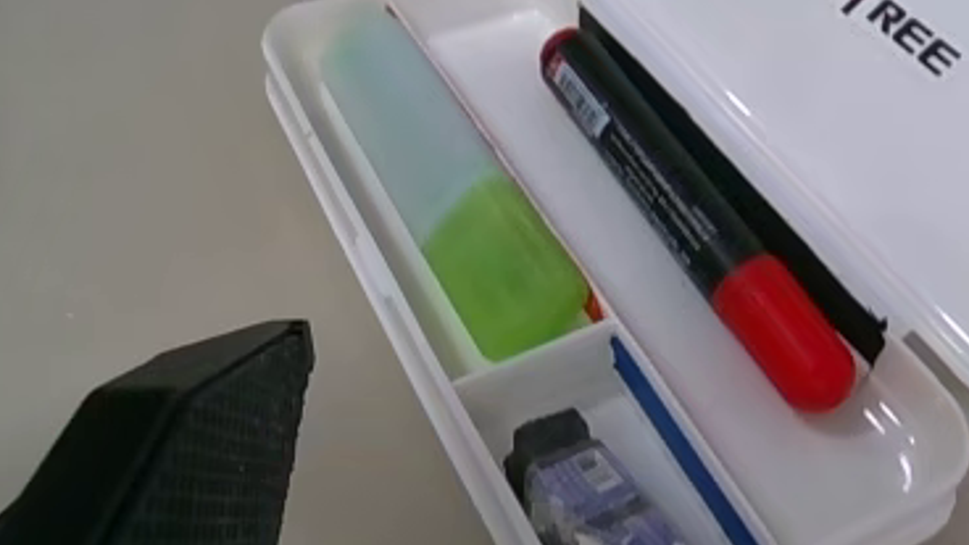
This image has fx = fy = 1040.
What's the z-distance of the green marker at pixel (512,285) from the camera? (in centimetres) about 23.9 centimetres
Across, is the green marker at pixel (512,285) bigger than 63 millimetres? no
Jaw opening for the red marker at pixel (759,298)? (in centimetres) about 1.7 centimetres
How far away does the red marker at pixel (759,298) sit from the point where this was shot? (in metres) about 0.228 metres
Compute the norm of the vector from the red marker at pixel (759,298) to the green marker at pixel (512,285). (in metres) about 0.056 metres
